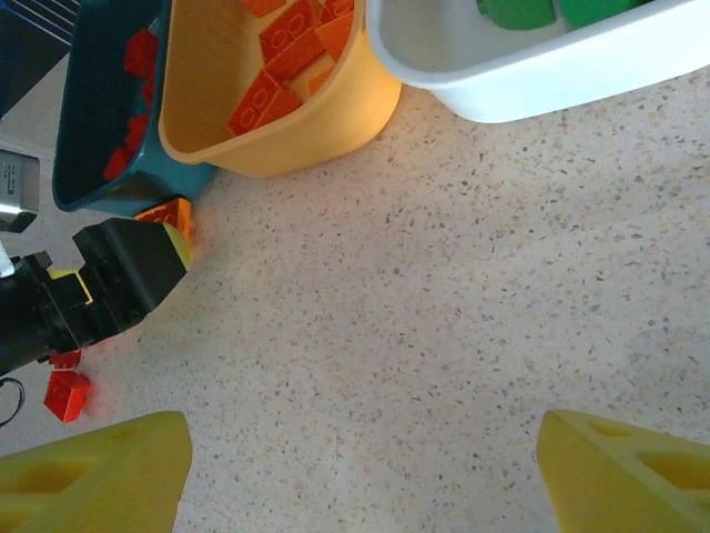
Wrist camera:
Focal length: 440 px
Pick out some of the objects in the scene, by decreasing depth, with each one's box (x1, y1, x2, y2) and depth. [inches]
red toy brick: [123, 29, 159, 79]; 16.5 in
dark teal plastic bin: [52, 0, 214, 215]; 16.2 in
red toy brick: [141, 74, 154, 110]; 15.5 in
orange toy brick: [124, 113, 150, 152]; 15.3 in
red toy brick: [43, 371, 91, 423]; 15.1 in
red toy brick: [103, 147, 133, 181]; 14.7 in
yellow plastic bin: [160, 0, 400, 178]; 12.7 in
red toy brick: [260, 0, 316, 64]; 11.7 in
red toy brick: [227, 70, 282, 135]; 11.3 in
orange toy brick: [227, 70, 301, 135]; 11.2 in
orange toy brick: [260, 0, 325, 82]; 11.1 in
orange toy brick: [308, 68, 334, 95]; 10.6 in
orange toy brick: [315, 12, 354, 61]; 9.8 in
white plastic bin: [367, 0, 710, 123]; 6.3 in

